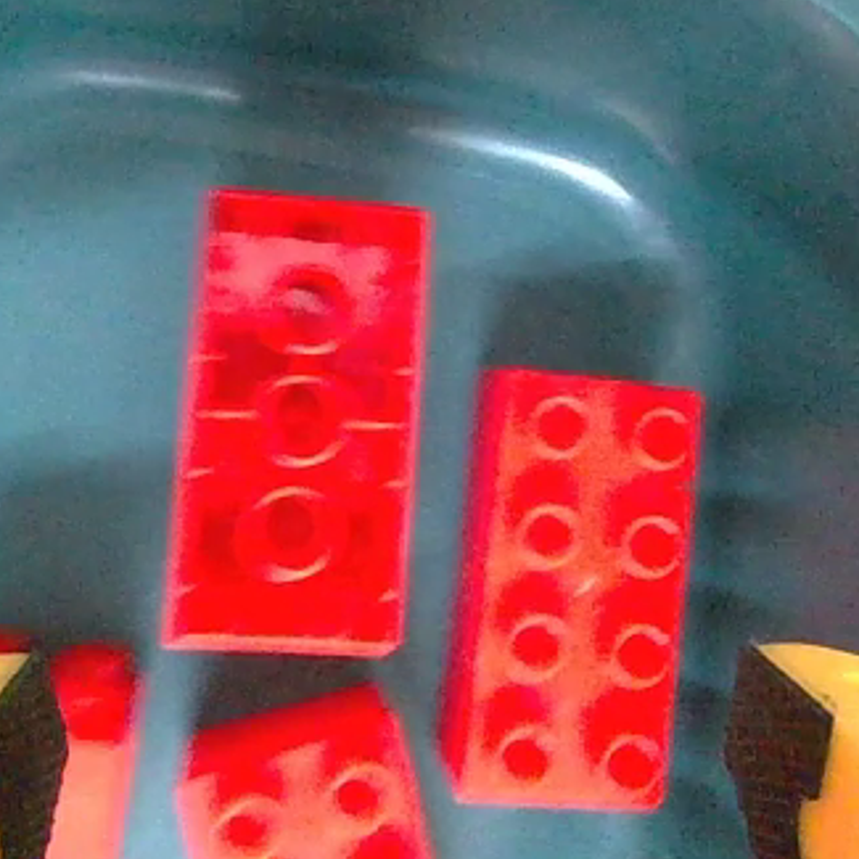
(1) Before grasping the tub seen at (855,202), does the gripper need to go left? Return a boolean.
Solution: False
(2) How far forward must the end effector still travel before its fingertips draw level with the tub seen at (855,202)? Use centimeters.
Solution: 6.0 cm.
